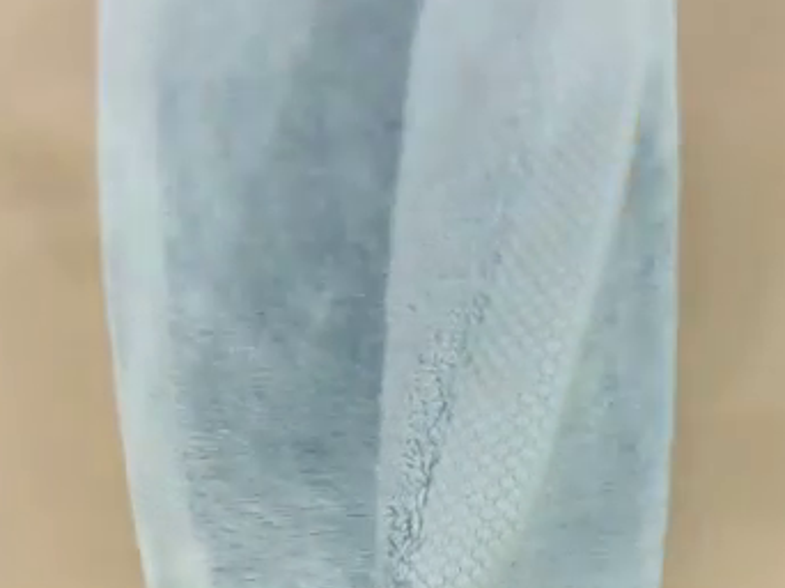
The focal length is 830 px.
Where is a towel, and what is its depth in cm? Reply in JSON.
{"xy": [386, 70], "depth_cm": 23.4}
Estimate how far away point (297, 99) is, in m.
0.235
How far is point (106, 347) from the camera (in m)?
0.247
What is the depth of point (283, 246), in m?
0.243
